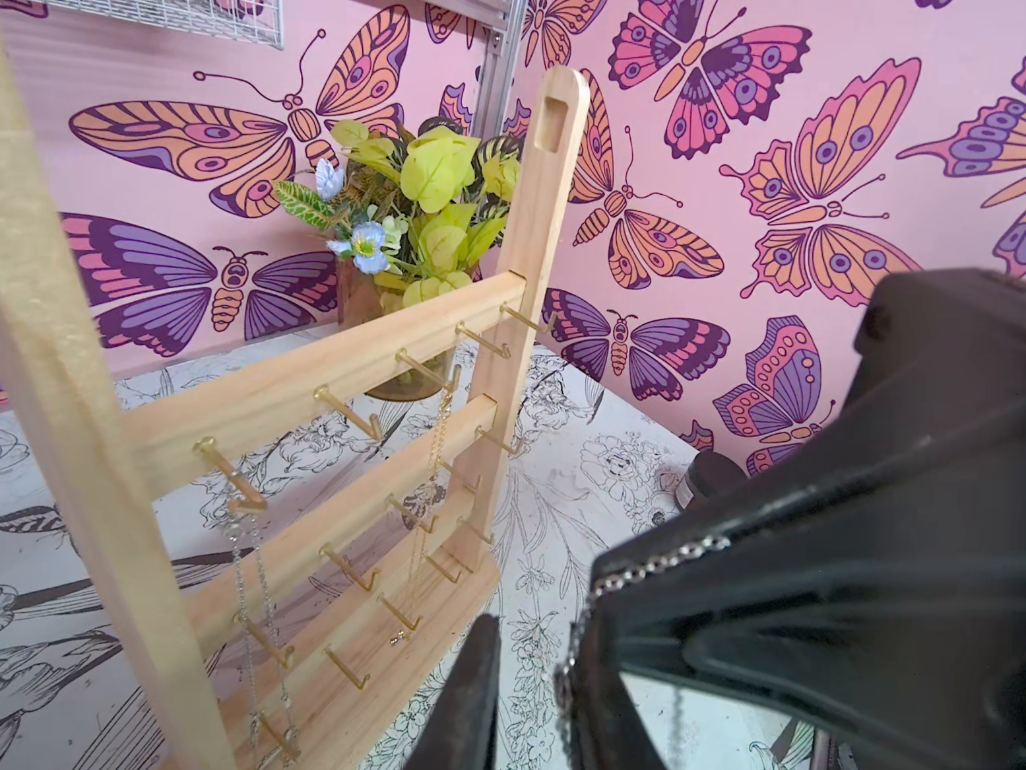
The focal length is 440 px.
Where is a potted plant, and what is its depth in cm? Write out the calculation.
Position in the image: (410, 210)
Edges: (339, 268), (469, 136)
Size in pixels = sqrt((469 - 339)^2 + (268 - 136)^2) = 185 px
Physical size: about 19.3 cm
Distance = focal length * physical size / size in pixels = 440 * 19.3 / 185 = 45.9 cm
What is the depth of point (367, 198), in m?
0.500
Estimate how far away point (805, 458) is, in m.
0.072
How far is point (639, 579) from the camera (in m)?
0.067
